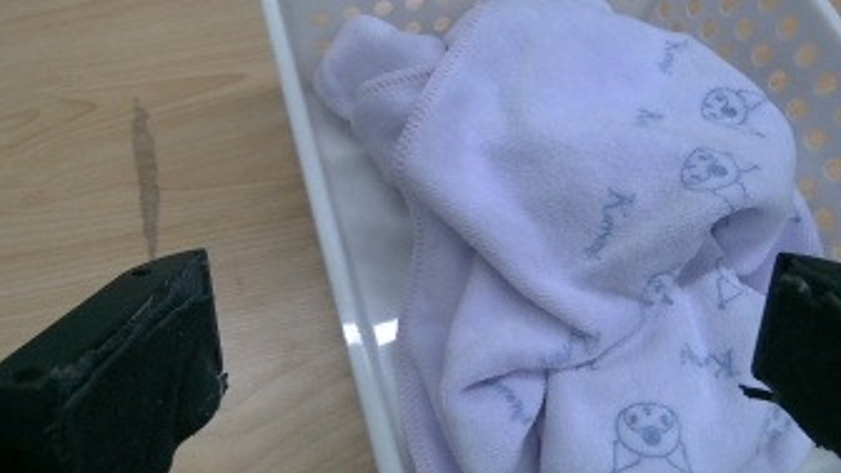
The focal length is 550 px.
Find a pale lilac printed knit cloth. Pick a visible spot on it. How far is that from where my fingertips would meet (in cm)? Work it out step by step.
Where the fingertips would meet: pixel (477, 296), depth ≈ 11.4 cm
Pale lilac printed knit cloth: pixel (584, 151), depth ≈ 19.0 cm
Forward = object depth - fingertip depth = 19.0 - 11.4 = 7.6 cm
Right of the fingertips ≈ 4.4 cm
Down from the fingertips ≈ -4.6 cm
Distance = √(forward² + right² + down²) = √(7.6² + 4.4² + (-4.6)²) = 9.9 cm
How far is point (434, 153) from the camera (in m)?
0.198
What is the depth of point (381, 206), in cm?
25.0
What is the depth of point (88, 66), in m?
0.269
